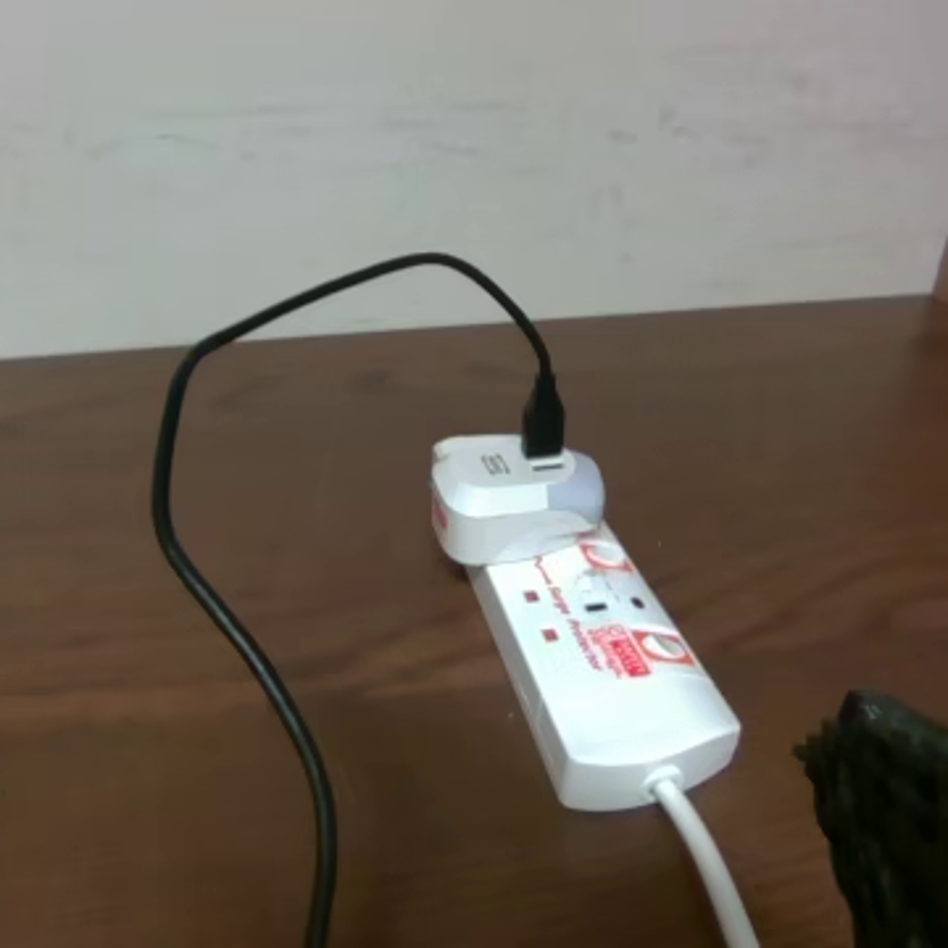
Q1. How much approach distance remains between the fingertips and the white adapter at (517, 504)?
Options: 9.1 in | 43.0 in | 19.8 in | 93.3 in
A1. 9.1 in

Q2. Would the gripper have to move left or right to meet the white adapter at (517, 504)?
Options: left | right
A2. right

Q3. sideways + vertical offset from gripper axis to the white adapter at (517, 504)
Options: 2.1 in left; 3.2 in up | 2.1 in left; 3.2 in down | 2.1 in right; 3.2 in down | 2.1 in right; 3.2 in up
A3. 2.1 in right; 3.2 in down

